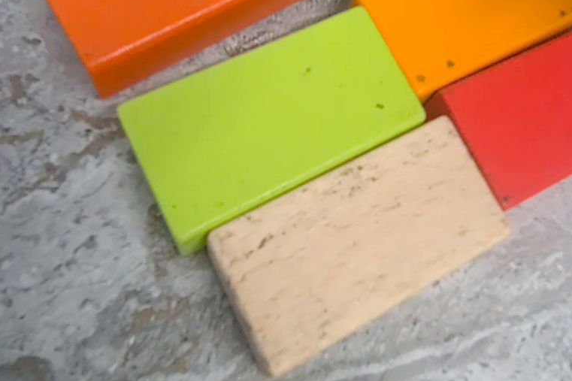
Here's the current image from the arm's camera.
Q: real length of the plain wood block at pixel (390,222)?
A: 56 mm
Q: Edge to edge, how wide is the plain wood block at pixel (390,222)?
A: 27 mm
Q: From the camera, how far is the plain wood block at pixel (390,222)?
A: 101 mm
